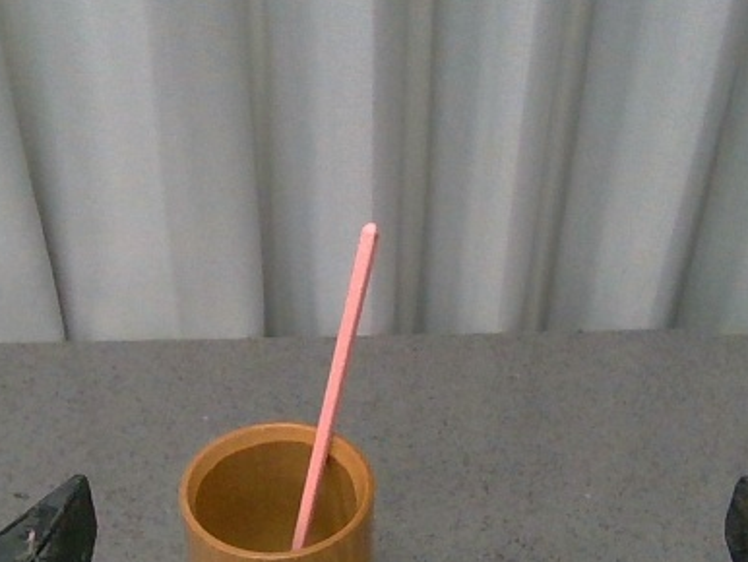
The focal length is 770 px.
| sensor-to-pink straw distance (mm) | 337 |
